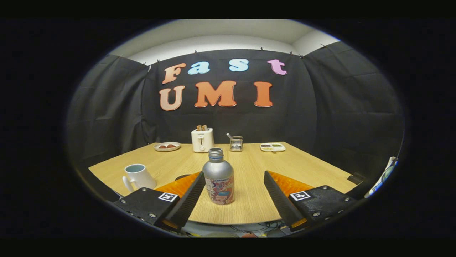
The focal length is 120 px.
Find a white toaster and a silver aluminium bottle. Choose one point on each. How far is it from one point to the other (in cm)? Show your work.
White toaster: pixel (202, 140), depth ≈ 61.8 cm
Silver aluminium bottle: pixel (218, 178), depth ≈ 15.5 cm
Offset across the image ≈ 15.7 cm
Depth offset = 61.8 − 15.5 = 46.3 cm
Total distance = √(offset across the image² + depth offset²) = √(15.7² + 46.3²) = 48.9 cm
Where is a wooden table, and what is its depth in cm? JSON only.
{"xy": [249, 203], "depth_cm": 18.6}
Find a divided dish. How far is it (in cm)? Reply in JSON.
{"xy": [272, 147], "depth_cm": 65.6}
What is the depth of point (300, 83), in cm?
79.6
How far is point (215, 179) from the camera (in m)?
0.15
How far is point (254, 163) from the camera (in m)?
0.45
